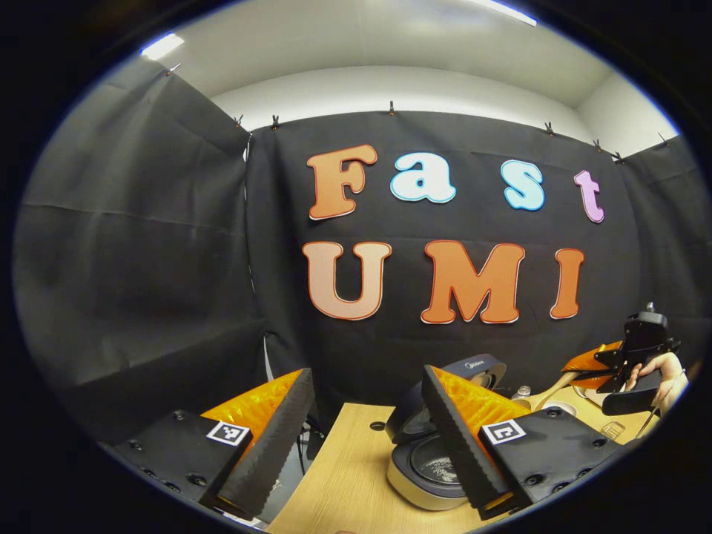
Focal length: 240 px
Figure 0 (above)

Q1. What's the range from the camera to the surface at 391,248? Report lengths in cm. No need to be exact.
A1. approximately 78 cm

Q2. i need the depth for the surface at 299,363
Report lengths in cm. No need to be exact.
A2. approximately 94 cm

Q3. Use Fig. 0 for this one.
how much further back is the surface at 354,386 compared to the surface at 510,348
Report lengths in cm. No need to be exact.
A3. approximately 18 cm

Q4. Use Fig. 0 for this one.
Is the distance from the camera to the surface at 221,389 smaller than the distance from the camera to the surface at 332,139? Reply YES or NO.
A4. YES

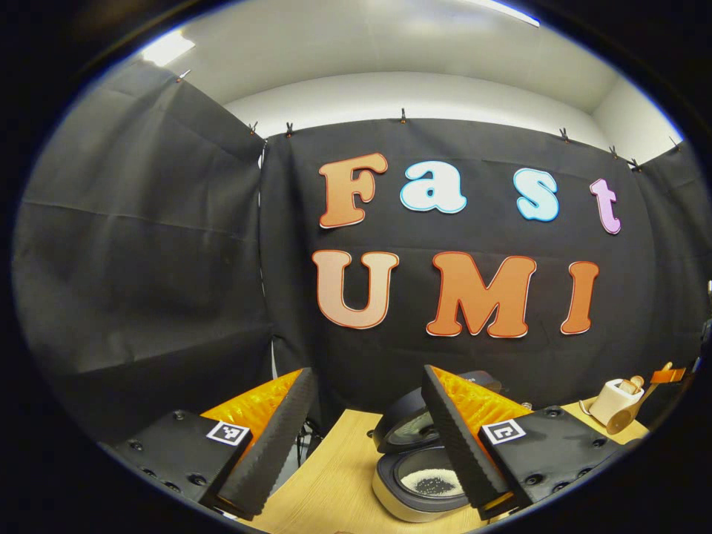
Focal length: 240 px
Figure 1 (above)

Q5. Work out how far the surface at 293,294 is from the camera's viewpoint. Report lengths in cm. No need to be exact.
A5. approximately 93 cm

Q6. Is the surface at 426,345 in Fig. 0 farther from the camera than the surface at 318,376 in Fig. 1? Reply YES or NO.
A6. NO

